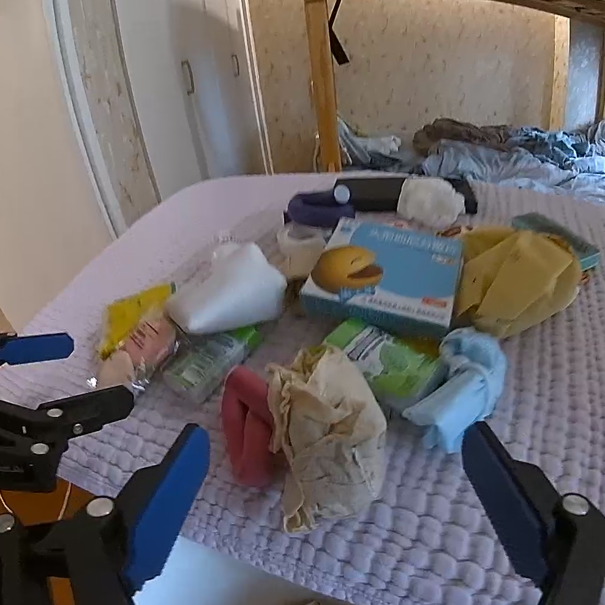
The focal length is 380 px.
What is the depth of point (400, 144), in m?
1.90
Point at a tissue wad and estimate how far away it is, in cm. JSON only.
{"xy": [331, 425], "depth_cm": 13.2}
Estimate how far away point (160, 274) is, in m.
0.33
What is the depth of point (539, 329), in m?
0.24
